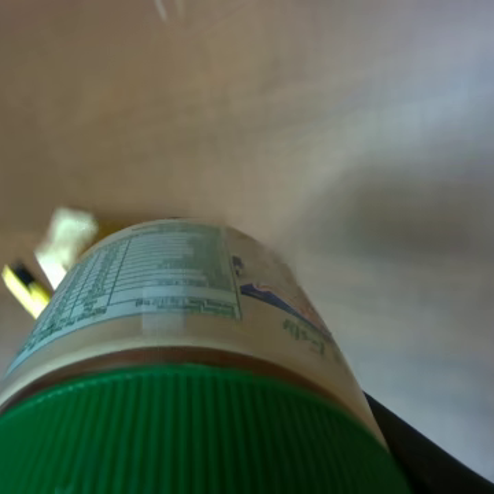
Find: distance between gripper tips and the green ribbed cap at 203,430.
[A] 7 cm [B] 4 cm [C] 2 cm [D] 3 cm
B
